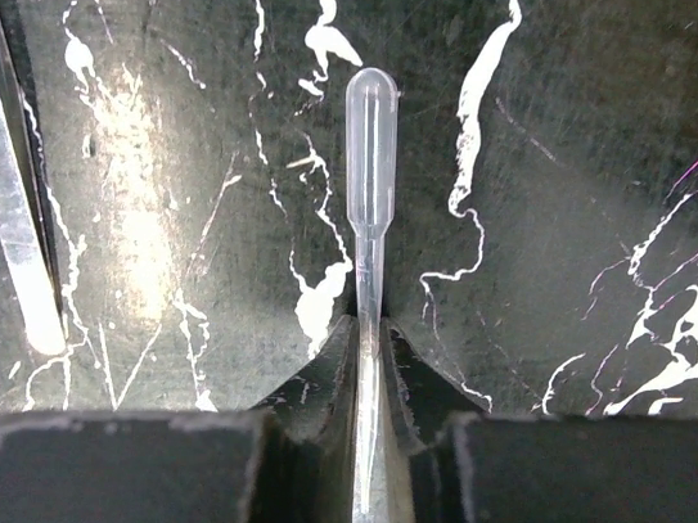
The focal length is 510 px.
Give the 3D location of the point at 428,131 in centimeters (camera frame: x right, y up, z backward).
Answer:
(2.0, 3.3, -12.6)

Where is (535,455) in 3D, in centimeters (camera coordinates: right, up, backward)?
(1.2, -1.3, -3.3)

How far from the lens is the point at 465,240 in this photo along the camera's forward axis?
0.140 meters

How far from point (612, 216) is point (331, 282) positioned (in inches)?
3.21

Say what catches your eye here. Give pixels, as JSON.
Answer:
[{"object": "clear plastic pipette", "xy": [369, 159]}]

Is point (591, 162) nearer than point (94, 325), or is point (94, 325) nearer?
point (591, 162)

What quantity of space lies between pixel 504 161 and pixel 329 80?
4.9 cm

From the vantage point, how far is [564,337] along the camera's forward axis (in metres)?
0.156

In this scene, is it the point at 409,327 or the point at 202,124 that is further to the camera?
the point at 409,327

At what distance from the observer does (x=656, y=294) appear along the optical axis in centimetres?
14.9

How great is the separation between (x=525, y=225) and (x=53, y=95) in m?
0.123

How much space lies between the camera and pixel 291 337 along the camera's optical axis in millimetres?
154

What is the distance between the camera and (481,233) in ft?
0.455

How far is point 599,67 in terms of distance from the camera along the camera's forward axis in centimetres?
11.9

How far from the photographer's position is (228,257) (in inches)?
5.55

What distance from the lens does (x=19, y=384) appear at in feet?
0.523
